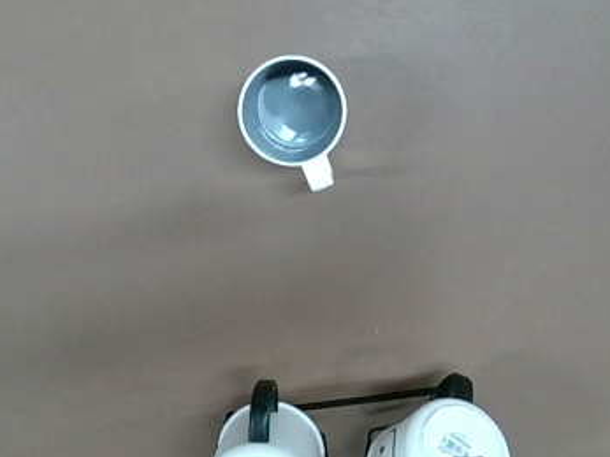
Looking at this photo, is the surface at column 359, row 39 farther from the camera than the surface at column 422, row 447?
Yes.

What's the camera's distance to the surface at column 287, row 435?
54.8 centimeters.

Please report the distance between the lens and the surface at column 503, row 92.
58.8 centimeters.

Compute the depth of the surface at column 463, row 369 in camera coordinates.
64.4 centimeters.

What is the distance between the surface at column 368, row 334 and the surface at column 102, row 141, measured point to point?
30.4 centimeters.

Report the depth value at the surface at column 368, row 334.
64.2 centimeters.

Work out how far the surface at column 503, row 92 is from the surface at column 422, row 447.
30.4 centimeters.

